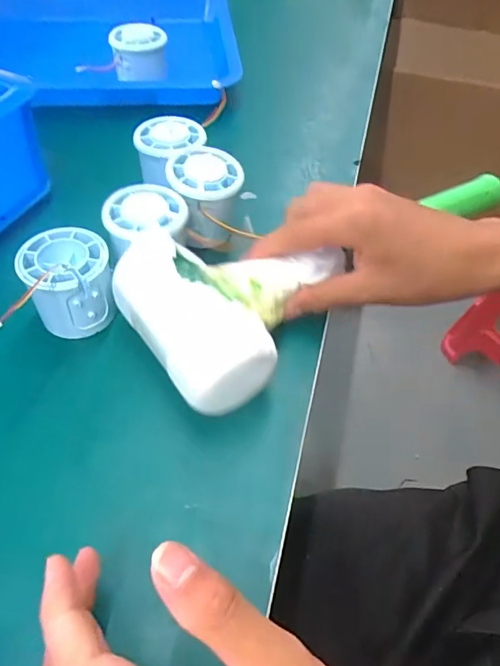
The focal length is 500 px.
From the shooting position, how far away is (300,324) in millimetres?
333

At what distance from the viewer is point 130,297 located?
0.987ft

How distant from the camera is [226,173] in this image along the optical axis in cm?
36.6

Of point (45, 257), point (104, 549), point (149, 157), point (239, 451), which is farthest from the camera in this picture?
point (149, 157)

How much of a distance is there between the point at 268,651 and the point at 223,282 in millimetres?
200

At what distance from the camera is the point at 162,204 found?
1.113ft

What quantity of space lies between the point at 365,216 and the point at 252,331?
96 millimetres

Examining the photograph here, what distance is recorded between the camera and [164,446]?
0.946ft

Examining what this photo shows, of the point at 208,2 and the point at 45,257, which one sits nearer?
the point at 45,257

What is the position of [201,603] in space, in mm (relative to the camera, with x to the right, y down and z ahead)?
(-17, 95, 174)

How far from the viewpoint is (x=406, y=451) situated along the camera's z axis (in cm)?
126.2

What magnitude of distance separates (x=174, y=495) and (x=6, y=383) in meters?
0.13

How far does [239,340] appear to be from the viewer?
0.957 feet

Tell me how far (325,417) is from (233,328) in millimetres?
1046

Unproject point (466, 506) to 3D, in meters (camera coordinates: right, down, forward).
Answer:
(0.181, 0.145, 0.416)

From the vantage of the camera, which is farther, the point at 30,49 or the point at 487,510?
the point at 30,49

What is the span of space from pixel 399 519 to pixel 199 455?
9.10 inches

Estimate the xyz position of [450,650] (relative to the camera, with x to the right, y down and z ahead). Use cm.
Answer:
(14.1, 22.4, 35.0)

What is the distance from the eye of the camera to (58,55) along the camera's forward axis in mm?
686

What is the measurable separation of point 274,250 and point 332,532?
0.26m

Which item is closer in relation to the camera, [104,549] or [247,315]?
[104,549]

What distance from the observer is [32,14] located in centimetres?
65.6

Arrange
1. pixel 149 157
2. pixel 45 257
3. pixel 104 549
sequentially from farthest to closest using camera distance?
pixel 149 157
pixel 45 257
pixel 104 549
